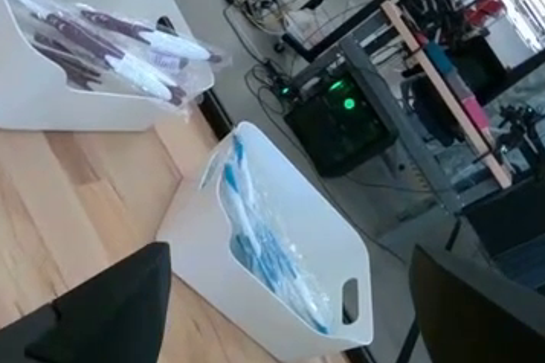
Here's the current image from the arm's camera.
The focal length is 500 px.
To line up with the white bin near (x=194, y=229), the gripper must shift left.
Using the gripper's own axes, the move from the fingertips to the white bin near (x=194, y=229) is 5.0 cm to the left, 11.7 cm down and 25.4 cm forward.
